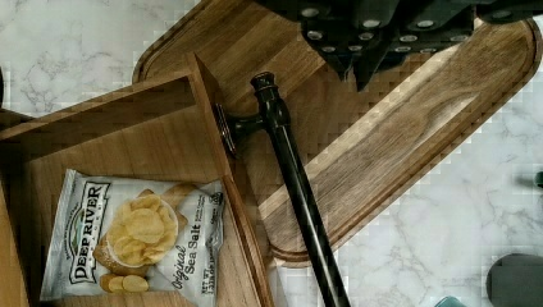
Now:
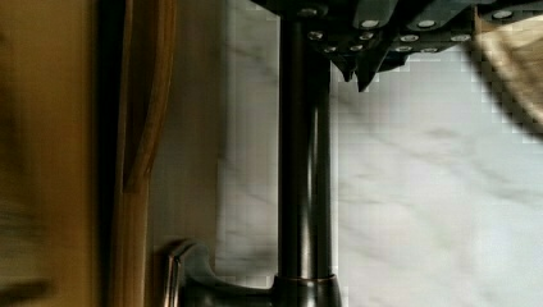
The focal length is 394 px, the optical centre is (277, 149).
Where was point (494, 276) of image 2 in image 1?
out of view
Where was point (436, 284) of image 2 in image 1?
out of view
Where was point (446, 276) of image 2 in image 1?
out of view
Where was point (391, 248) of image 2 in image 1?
out of view
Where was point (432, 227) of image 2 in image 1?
out of view
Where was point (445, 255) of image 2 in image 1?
out of view
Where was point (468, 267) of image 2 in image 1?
out of view
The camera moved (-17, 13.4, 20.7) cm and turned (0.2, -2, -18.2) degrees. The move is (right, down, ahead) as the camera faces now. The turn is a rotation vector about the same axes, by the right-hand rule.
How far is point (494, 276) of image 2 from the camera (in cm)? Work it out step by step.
Same point in image 1: out of view, so can't triangulate
Depth by eye: about 22.3 cm
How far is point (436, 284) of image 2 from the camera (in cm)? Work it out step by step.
Same point in image 1: out of view, so can't triangulate
Depth by eye: about 22.4 cm
